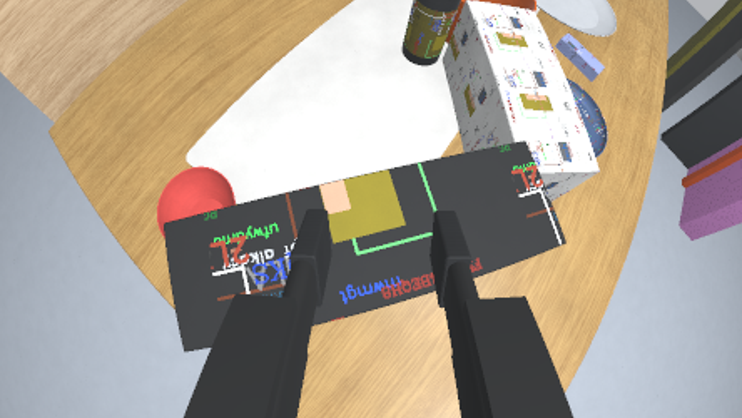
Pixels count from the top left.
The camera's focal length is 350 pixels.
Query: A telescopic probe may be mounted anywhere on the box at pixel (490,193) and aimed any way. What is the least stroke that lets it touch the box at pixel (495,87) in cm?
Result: 1.1 centimetres
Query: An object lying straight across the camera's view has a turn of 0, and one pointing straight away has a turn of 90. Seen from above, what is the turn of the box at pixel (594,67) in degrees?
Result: 48 degrees
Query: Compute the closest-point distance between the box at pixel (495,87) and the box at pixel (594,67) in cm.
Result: 13.0 centimetres
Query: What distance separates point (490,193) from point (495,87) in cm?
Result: 12.8 centimetres
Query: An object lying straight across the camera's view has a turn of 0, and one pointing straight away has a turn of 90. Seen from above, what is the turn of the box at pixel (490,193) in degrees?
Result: 16 degrees
